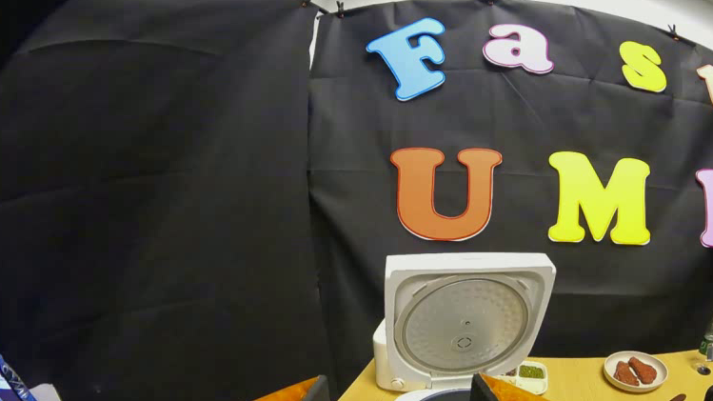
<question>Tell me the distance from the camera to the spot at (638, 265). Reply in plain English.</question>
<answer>586 millimeters, roughly.</answer>
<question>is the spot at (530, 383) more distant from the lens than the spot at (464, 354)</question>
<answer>yes</answer>
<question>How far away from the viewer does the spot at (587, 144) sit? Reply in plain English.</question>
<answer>The spot at (587, 144) sits about 689 millimeters away.</answer>
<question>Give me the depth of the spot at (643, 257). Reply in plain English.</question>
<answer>Estimated at 581 millimeters.</answer>
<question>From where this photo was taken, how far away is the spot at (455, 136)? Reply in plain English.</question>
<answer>Depth: 847 millimeters.</answer>
